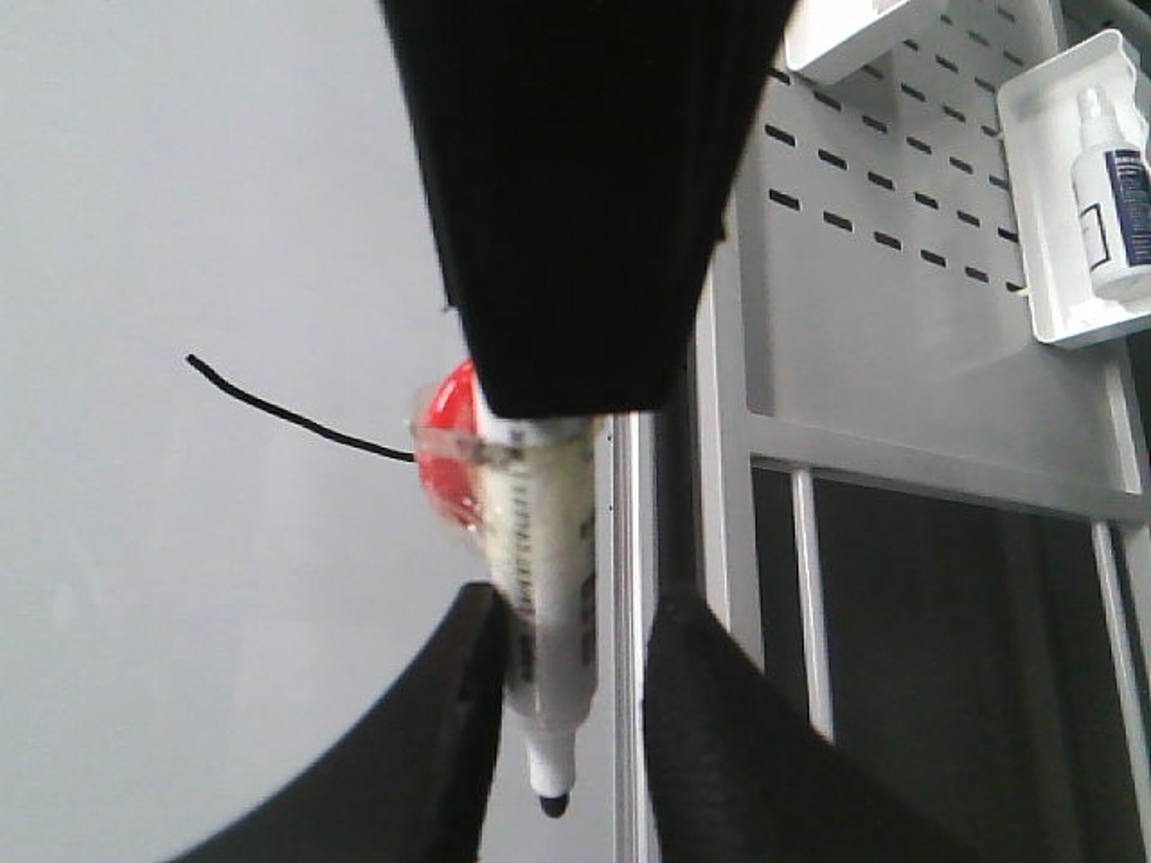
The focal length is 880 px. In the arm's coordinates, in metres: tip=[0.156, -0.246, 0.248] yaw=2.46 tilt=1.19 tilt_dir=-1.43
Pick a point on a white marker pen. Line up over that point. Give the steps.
White marker pen: pixel (536, 477)
Spot straight below the gripper: (573, 647)
Error right in the picture ≈ 0.011 m (measured parallel to the ground, though from here the point appears left of the landing spot)
Error up in the picture ≈ 0.019 m
Picture right, in the arm's axes = (cos(yaw), sin(yaw)) = (cos(2.46), sin(2.46)) = (-0.777, 0.630)
Picture up, in the arm's axes = (-sin(yaw), cos(yaw)) = (-0.630, -0.777)
Move = error right × picture right + error up × picture up = 0.011 × (-0.777, 0.630) + 0.019 × (-0.630, -0.777) = (-0.021, -0.008) m
Goal = tip + move = (0.156, -0.246) + (-0.021, -0.008) = (0.135, -0.254) m
Distance to move = √((-0.021)² + (-0.008)²) = 0.022 m
Lined up to begin with (within 0.02 m)? 0.022 ≥ 0.02, so no
